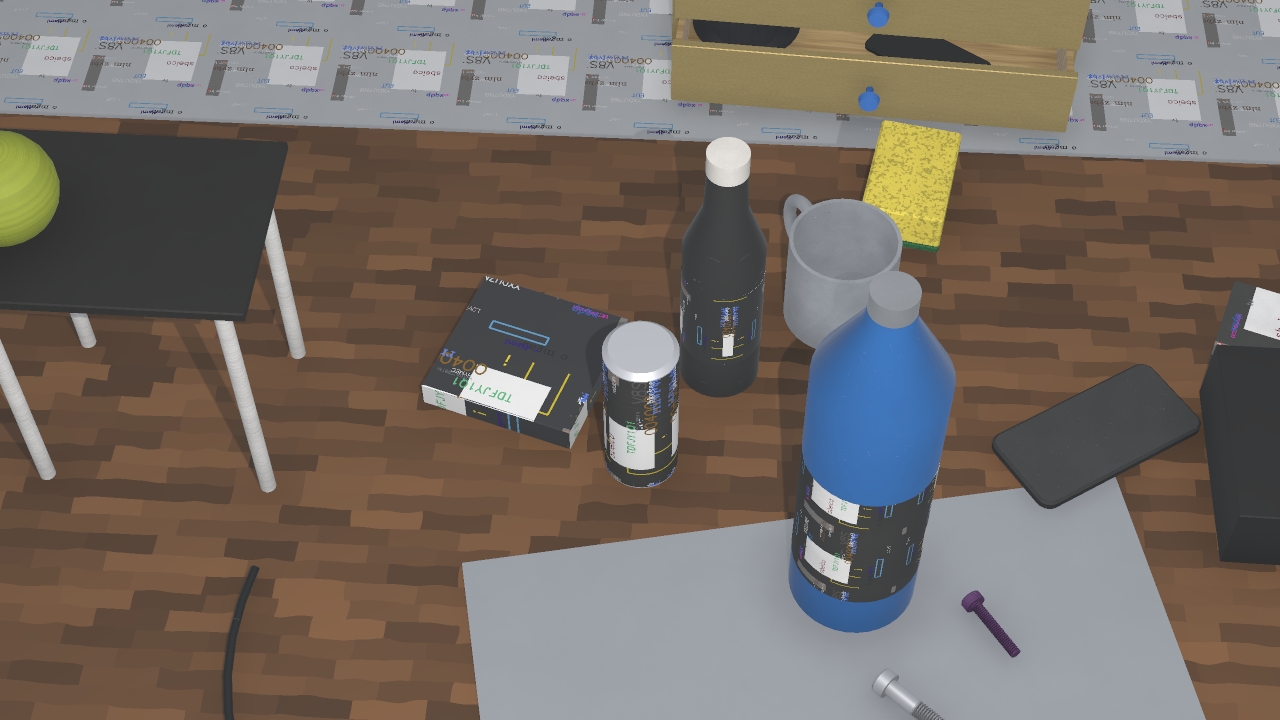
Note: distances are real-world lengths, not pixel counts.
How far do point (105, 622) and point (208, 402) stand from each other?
0.20 metres

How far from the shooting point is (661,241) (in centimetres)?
155.7

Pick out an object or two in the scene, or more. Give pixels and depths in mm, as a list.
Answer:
- phone (1095, 435): 1425 mm
- can (641, 403): 1325 mm

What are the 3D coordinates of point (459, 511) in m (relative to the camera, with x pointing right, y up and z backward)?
(-0.130, -0.109, -1.399)

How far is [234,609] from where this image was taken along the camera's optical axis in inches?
53.12

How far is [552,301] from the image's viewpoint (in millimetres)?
1491

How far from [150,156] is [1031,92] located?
141.5 cm

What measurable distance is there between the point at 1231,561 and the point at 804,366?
1.114ft

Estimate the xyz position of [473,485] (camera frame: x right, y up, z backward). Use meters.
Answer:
(-0.121, -0.091, -1.412)

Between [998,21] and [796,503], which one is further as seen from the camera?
[998,21]

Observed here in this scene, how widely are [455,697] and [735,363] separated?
1.054 feet

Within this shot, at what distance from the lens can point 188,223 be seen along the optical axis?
1.28 m

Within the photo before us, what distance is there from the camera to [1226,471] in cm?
136.6

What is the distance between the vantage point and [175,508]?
1401mm

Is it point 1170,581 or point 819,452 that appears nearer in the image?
point 819,452

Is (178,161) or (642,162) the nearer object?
(178,161)

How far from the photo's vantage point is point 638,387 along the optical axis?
1.31 metres

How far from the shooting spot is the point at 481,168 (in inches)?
63.28
